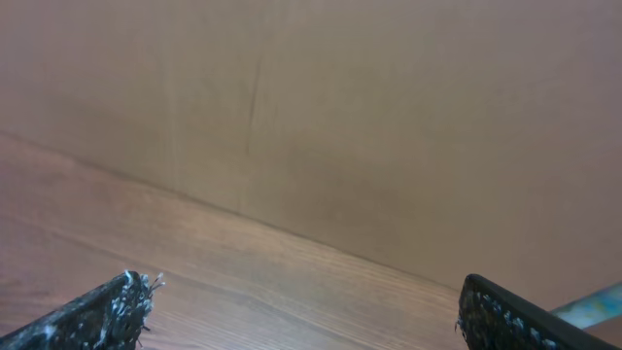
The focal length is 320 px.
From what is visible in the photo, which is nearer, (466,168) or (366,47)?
(366,47)

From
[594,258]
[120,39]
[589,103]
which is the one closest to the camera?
[589,103]

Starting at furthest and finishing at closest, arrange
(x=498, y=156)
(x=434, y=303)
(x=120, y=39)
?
(x=434, y=303), (x=120, y=39), (x=498, y=156)

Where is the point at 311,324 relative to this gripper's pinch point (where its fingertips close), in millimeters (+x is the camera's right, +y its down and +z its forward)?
(6, 231, 459)

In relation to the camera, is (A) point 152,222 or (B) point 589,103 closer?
(B) point 589,103

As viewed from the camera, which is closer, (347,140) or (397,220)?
(347,140)

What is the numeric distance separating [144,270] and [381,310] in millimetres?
441

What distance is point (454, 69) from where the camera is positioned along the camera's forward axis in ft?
1.21

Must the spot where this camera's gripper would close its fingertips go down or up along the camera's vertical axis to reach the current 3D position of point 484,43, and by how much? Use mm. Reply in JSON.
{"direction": "up", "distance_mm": 177}

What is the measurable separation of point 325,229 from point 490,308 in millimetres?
564

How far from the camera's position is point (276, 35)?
0.40 metres

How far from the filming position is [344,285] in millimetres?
617

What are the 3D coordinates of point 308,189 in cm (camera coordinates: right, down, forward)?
(0.1, 2.8, 57.3)

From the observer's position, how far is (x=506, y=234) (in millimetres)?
525

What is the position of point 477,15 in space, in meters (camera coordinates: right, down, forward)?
(0.177, -0.165, 0.326)

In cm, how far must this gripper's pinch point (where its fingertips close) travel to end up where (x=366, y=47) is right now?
34.8

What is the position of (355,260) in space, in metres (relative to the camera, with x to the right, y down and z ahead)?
(0.099, 0.182, 0.662)

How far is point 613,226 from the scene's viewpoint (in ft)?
1.50

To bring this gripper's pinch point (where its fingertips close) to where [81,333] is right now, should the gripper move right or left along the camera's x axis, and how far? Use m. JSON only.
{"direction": "left", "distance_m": 0.048}

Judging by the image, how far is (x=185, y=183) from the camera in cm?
65.1

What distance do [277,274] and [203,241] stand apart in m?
0.16

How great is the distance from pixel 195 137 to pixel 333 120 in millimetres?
255

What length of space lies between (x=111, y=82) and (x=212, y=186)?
9.87 inches

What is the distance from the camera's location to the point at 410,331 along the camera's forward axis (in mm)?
582

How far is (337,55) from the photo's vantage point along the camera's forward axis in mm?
396

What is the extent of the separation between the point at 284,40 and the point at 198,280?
1.415 feet

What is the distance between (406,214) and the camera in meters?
0.55
